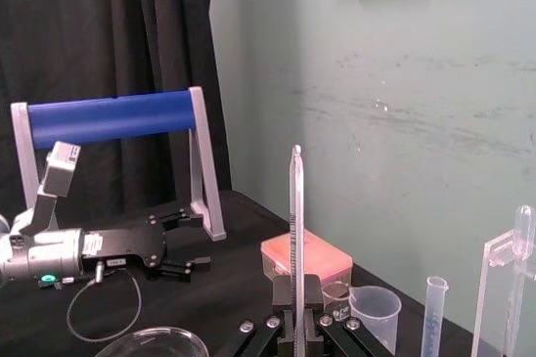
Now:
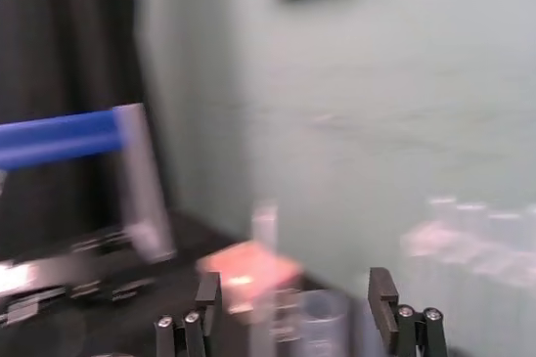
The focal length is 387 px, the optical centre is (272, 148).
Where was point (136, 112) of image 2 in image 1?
[201, 95]
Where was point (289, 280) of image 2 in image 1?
[338, 273]
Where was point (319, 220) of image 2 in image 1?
[373, 214]
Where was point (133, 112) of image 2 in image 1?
[199, 95]
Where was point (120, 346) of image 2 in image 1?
[178, 319]
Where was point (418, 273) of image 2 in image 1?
[486, 283]
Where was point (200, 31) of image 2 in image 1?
[263, 17]
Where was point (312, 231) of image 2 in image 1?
[365, 225]
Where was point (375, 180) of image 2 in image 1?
[436, 179]
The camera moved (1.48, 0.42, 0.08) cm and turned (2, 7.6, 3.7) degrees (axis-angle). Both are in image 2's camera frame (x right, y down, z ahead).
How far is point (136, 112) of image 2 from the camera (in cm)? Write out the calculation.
Match in image 1: (201, 95)
Lens distortion: small
Corrected for the turn = (201, 95) rotated by (-2, -7.6, -3.7) degrees = (144, 114)
Disparity in x = 144 − 136 = 8 px, too small to triangulate
Estimated depth ≈ 67.2 cm
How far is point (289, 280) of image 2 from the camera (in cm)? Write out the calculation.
Match in image 1: (338, 273)
Lens distortion: small
Corrected for the turn = (338, 273) rotated by (-2, -7.6, -3.7) degrees = (295, 283)
Disparity in x = 295 − 289 = 6 px, too small to triangulate
Estimated depth ≈ 52.3 cm
